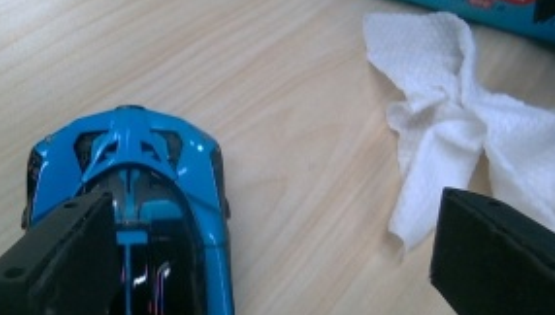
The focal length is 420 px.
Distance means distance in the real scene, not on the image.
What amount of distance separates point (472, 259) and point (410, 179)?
0.09 m

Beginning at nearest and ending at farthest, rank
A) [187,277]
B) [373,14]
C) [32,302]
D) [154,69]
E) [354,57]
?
1. [32,302]
2. [187,277]
3. [154,69]
4. [354,57]
5. [373,14]

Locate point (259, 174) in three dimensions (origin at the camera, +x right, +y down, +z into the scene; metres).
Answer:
(-0.008, 0.007, 0.180)

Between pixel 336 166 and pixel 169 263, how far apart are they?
0.10 meters

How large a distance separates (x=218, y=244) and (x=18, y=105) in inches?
4.24

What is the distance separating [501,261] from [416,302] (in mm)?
99

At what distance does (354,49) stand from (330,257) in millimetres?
118

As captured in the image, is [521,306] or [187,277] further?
[187,277]

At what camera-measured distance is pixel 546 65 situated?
26.5 cm

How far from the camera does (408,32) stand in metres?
0.25

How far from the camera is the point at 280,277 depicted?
0.16m

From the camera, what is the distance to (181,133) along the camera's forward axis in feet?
0.52

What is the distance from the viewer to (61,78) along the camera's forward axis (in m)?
0.18

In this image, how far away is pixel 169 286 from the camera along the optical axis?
0.381 feet

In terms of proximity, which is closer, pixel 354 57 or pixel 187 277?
pixel 187 277

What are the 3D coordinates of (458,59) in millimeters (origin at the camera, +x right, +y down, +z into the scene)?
(93, -50, 231)

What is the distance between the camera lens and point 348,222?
0.18 m

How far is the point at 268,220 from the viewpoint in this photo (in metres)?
0.17

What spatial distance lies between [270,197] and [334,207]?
28mm

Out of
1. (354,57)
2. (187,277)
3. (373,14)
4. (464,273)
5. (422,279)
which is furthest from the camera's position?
(373,14)

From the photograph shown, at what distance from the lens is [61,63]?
18.4 cm

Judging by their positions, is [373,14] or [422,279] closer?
[422,279]

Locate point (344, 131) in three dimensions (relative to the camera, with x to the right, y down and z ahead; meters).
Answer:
(0.031, -0.012, 0.203)
